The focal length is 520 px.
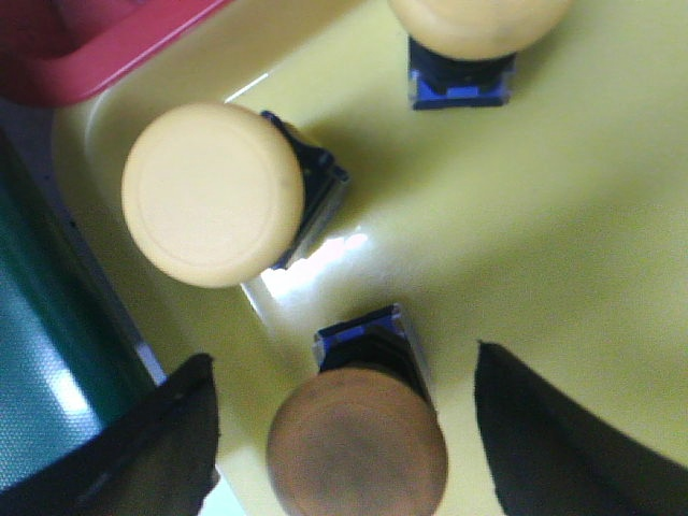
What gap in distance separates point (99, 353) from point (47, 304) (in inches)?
0.65

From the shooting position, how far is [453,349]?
18.0 cm

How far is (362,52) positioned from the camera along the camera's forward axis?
17.8 cm

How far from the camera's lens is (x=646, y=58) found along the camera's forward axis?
16.6 centimetres

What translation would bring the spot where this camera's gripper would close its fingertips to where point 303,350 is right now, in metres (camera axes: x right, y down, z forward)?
(-0.016, 0.005, 0.069)

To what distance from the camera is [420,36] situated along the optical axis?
10.6 centimetres

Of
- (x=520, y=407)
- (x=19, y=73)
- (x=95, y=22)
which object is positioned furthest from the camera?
(x=95, y=22)

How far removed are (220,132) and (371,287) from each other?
0.090 metres

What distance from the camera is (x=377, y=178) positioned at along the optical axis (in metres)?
0.180

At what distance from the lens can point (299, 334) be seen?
0.612 feet

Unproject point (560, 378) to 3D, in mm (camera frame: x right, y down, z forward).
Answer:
(71, 44, 175)

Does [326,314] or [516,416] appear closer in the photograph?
[516,416]

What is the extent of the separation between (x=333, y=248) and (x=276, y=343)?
40 mm

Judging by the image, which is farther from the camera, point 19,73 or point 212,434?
point 19,73

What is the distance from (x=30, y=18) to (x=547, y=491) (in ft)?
0.675

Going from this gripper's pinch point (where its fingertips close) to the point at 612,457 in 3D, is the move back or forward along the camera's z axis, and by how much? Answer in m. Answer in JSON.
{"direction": "back", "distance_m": 0.044}

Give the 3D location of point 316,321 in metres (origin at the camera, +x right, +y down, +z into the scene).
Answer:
(-0.011, 0.027, 0.185)

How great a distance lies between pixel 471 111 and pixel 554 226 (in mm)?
47

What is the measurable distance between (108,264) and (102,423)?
0.049 m

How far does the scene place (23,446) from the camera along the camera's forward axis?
0.127m

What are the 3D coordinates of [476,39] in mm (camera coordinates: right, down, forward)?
(25, -40, 102)

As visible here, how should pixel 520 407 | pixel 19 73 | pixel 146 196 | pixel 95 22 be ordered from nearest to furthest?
pixel 520 407 < pixel 146 196 < pixel 19 73 < pixel 95 22

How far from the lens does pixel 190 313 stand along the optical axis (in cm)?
16.6

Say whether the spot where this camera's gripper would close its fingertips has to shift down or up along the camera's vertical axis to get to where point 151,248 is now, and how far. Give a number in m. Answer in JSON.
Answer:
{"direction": "up", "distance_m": 0.031}

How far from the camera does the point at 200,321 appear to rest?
0.548 feet

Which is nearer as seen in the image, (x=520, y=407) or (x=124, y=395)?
(x=520, y=407)

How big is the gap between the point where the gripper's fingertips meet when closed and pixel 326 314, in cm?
6.9
